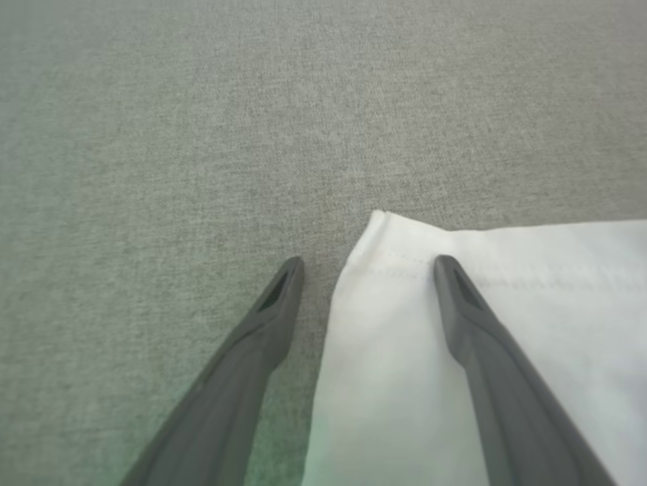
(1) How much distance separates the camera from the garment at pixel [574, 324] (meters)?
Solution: 0.088 m
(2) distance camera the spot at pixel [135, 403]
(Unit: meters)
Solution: 0.093 m
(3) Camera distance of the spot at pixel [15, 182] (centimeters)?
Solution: 12.9 cm
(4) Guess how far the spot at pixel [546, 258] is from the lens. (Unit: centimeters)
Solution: 9.7 cm
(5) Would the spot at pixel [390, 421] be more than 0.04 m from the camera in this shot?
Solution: yes
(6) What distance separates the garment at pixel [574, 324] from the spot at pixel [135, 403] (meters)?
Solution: 0.129 m
